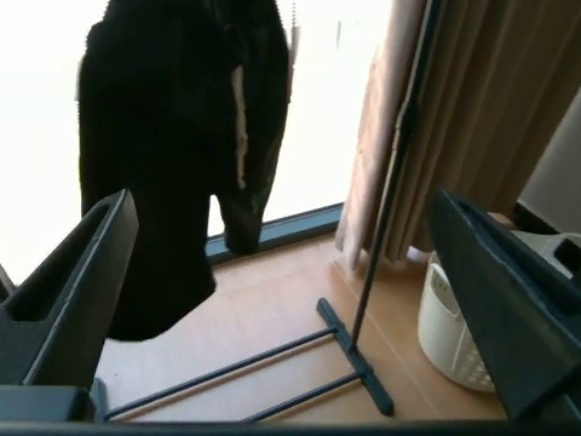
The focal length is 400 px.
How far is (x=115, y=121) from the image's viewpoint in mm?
381

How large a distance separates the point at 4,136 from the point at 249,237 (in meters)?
0.822

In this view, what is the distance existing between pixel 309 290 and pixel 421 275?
1.458 feet

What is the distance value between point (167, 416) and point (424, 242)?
1.087m

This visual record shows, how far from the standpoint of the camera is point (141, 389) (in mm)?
1161

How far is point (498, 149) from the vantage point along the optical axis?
1.494 m

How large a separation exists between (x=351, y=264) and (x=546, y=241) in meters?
0.605

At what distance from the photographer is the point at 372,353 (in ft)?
4.268

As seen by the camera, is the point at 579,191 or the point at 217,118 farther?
the point at 579,191

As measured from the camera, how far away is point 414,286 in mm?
1516

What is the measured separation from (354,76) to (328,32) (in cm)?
19.9

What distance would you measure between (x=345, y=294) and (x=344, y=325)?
0.141 metres

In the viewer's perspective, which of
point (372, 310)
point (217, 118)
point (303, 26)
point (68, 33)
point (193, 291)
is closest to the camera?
point (217, 118)

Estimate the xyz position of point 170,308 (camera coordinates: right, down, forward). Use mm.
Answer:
(-176, 132, 562)

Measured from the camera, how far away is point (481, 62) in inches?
44.95

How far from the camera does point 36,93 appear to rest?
0.996 metres

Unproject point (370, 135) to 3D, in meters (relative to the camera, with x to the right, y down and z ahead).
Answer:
(0.234, -0.243, 1.184)

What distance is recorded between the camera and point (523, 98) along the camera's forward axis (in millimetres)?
1366

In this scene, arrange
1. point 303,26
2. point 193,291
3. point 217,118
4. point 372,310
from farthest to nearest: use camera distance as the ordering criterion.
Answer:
1. point 372,310
2. point 303,26
3. point 193,291
4. point 217,118

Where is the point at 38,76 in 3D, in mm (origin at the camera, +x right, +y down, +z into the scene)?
(-660, -370, 972)

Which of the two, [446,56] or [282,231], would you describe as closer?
[446,56]

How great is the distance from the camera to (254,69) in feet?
2.026

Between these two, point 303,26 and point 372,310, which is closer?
point 303,26
